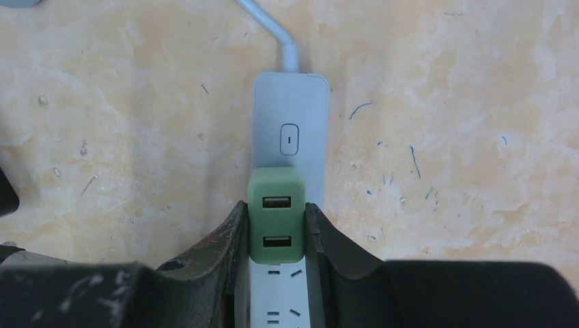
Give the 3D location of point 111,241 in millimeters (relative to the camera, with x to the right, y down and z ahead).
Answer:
(-126, 54, 208)

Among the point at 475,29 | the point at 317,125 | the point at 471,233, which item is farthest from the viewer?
the point at 471,233

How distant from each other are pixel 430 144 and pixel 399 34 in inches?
3.04

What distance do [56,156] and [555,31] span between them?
0.346 metres

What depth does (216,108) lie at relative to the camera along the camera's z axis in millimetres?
195

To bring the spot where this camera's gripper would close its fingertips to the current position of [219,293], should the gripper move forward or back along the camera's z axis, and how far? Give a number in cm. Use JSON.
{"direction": "back", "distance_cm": 8.6}

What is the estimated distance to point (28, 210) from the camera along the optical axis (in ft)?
0.660

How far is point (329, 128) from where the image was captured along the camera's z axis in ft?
0.659

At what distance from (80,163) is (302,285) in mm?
169

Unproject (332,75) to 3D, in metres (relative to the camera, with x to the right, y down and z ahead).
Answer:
(0.028, -0.060, 0.195)

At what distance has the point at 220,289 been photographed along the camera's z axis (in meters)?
0.065

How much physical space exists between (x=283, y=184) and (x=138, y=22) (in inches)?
5.75

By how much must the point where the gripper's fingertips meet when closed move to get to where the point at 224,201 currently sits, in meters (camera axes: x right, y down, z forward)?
(-0.042, 0.005, 0.057)

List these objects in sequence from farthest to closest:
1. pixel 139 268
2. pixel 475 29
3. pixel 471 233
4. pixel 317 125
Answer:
pixel 471 233, pixel 475 29, pixel 317 125, pixel 139 268

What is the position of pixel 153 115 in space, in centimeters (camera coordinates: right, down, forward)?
(-9.0, -3.4, 19.4)

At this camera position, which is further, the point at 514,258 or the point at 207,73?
the point at 514,258

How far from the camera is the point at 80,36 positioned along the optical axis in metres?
0.184

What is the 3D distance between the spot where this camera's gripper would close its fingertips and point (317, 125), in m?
0.054

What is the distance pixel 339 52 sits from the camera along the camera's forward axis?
0.633 feet

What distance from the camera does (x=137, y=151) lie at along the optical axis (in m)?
0.198

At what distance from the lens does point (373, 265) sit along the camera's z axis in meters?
0.072

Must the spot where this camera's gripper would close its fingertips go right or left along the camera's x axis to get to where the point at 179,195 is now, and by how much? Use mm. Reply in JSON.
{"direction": "left", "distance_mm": 73}

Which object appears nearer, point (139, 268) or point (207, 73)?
point (139, 268)

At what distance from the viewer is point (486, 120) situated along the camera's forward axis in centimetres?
20.5

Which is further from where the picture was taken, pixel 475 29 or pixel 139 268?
pixel 475 29
